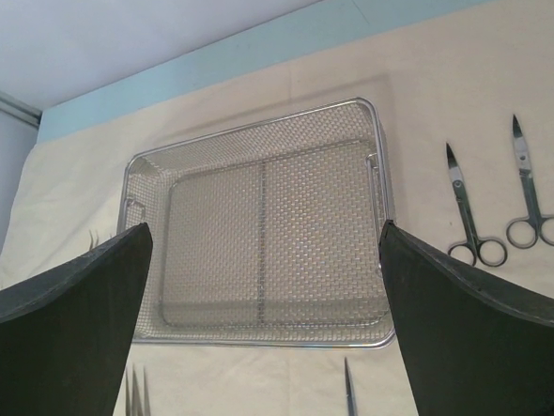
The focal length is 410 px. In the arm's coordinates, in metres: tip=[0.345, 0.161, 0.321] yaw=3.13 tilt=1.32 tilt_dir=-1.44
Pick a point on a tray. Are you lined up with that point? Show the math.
Tray: pixel (260, 199)
Going straight down, the gripper lands at: (416, 311)
Offset right in the image ≈ -0.174 m
Offset up in the image ≈ 0.149 m
Image right, in the arm's axes = (cos(yaw), sin(yaw)) = (cos(3.13), sin(3.13)) = (-1.000, 0.012)
Image up, in the arm's axes = (-sin(yaw), cos(yaw)) = (-0.012, -1.000)
Move = offset right * image right + offset up * image up = -0.174 * (-1.000, 0.012) + 0.149 * (-0.012, -1.000) = (0.172, -0.151) m
Goal = tip + move = (0.345, 0.161) + (0.172, -0.151) = (0.517, 0.010) m
Length of the move = sqrt(0.172^2 + (-0.151)^2) = 0.229 m
Lined up (within 0.02 m)? 0.229 >= 0.02, so no
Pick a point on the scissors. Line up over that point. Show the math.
Scissors: pixel (534, 219)
Going straight down, the gripper lands at: (416, 311)
Offset right in the image ≈ 0.117 m
Offset up in the image ≈ 0.077 m
Image right, in the arm's axes = (cos(yaw), sin(yaw)) = (cos(3.13), sin(3.13)) = (-1.000, 0.012)
Image up, in the arm's axes = (-sin(yaw), cos(yaw)) = (-0.012, -1.000)
Move = offset right * image right + offset up * image up = 0.117 * (-1.000, 0.012) + 0.077 * (-0.012, -1.000) = (-0.118, -0.076) m
Goal = tip + move = (0.345, 0.161) + (-0.118, -0.076) = (0.227, 0.085) m
Length of the move = sqrt((-0.118)^2 + (-0.076)^2) = 0.140 m
Lined up already (within 0.02 m)? 0.140 >= 0.02, so no
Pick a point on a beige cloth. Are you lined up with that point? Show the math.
Beige cloth: pixel (547, 54)
Going straight down, the gripper lands at: (416, 311)
Offset right in the image ≈ 0.167 m
Offset up in the image ≈ 0.248 m
Image right, in the arm's axes = (cos(yaw), sin(yaw)) = (cos(3.13), sin(3.13)) = (-1.000, 0.012)
Image up, in the arm's axes = (-sin(yaw), cos(yaw)) = (-0.012, -1.000)
Move = offset right * image right + offset up * image up = 0.167 * (-1.000, 0.012) + 0.248 * (-0.012, -1.000) = (-0.170, -0.246) m
Goal = tip + move = (0.345, 0.161) + (-0.170, -0.246) = (0.175, -0.085) m
Length of the move = sqrt((-0.170)^2 + (-0.246)^2) = 0.299 m
Lined up (within 0.02 m)? 0.299 >= 0.02, so no
